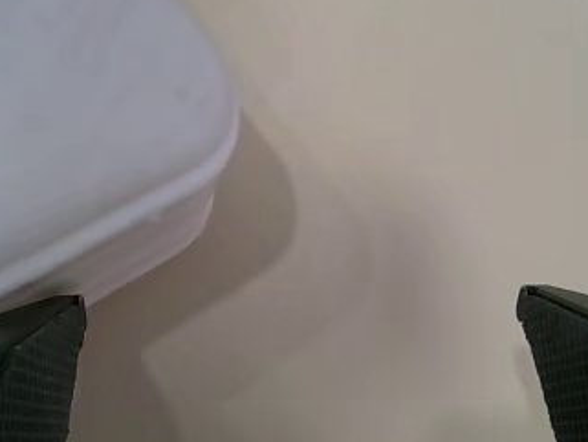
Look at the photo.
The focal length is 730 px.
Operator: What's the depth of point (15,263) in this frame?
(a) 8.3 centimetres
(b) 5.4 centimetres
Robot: a
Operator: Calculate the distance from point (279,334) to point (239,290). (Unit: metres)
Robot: 0.010 metres
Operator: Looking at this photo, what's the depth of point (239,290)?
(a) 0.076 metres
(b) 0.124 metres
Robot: b
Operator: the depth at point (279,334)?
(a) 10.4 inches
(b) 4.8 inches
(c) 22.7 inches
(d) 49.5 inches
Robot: b
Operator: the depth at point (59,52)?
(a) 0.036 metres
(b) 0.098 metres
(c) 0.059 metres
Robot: b
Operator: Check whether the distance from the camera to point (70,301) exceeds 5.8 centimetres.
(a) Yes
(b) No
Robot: a
